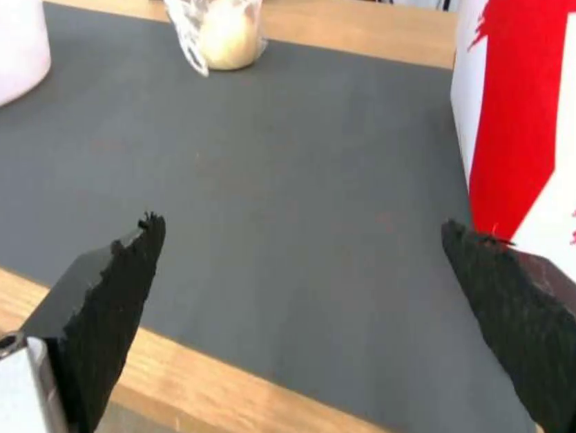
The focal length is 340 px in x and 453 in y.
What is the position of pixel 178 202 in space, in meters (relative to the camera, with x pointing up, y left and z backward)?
(0.008, 0.088, -0.268)

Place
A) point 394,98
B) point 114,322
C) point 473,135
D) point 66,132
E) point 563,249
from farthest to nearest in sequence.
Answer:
point 394,98 → point 66,132 → point 473,135 → point 563,249 → point 114,322

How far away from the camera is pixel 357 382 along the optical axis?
0.595 ft

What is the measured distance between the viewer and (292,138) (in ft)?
1.10

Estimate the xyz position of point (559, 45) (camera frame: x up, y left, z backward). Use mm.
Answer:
(57, -121, -157)

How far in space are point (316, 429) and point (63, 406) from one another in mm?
123

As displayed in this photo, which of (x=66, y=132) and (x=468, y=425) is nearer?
(x=468, y=425)

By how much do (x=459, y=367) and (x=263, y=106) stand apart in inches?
10.64

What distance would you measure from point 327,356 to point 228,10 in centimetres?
33.0

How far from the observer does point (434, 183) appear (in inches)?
11.68

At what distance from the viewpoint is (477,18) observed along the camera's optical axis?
0.23 m

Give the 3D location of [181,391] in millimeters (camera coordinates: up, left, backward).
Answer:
(-69, 57, -174)

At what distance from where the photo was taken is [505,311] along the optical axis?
0.308 feet

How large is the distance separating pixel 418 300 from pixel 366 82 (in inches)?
10.45

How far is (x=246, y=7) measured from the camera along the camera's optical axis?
40.1cm

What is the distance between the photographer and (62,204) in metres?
0.26

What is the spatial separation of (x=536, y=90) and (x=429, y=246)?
0.10 metres

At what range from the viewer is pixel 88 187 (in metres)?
0.28

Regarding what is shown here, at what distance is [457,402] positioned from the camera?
0.579 feet

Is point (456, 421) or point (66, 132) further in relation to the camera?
point (66, 132)

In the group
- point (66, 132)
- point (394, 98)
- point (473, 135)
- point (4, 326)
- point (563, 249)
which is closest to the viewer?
point (563, 249)

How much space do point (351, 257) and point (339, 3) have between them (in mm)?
536

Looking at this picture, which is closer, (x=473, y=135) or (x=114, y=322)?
(x=114, y=322)
